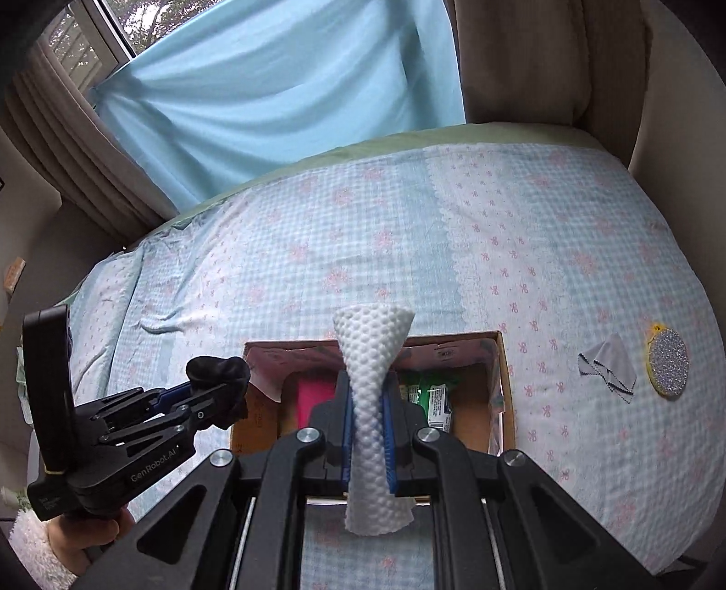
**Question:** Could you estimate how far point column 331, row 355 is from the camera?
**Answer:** 34.4 cm

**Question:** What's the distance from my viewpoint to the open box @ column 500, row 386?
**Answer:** 24.9 cm

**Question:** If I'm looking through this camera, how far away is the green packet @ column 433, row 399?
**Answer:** 30.7 cm

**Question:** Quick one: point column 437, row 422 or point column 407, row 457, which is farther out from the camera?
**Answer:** Point column 437, row 422

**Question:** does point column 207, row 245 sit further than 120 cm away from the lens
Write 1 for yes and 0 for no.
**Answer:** 0

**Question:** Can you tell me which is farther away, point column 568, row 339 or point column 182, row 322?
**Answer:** Point column 182, row 322

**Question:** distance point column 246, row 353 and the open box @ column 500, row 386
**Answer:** 30.7 cm

